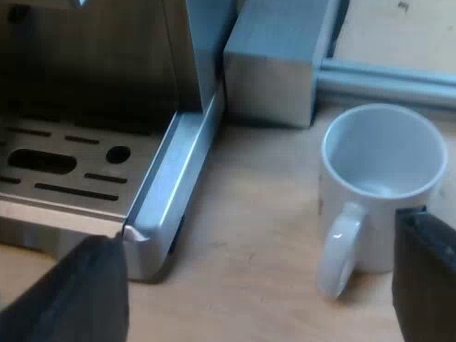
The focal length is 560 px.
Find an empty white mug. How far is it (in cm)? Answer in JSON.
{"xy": [383, 173], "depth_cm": 43.3}
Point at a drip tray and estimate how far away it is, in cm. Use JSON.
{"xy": [43, 168], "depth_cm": 43.7}
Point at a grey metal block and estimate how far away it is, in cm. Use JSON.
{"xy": [287, 26], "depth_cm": 48.8}
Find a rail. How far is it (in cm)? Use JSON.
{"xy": [420, 85], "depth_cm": 50.1}
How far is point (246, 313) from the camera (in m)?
0.403
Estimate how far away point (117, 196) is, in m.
0.408
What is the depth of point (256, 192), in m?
0.471
